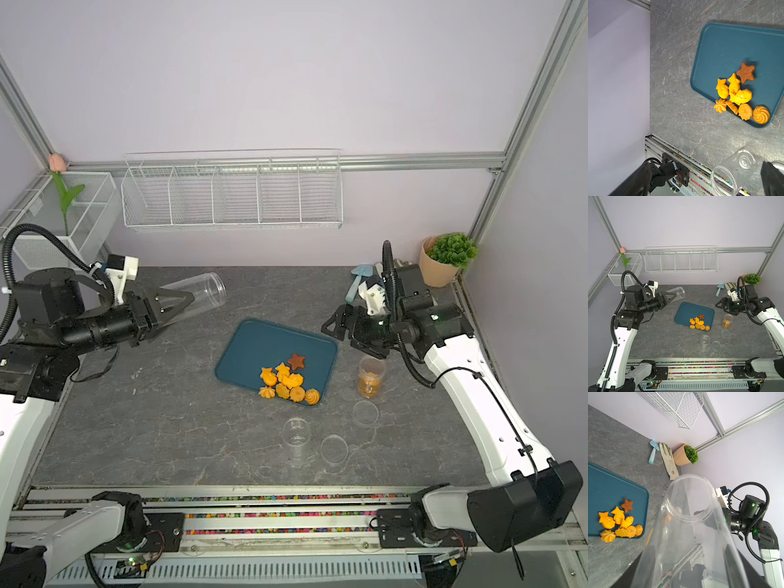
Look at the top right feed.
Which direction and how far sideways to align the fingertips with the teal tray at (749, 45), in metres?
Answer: right by 0.113 metres
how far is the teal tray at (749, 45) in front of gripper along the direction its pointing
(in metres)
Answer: about 0.300 metres
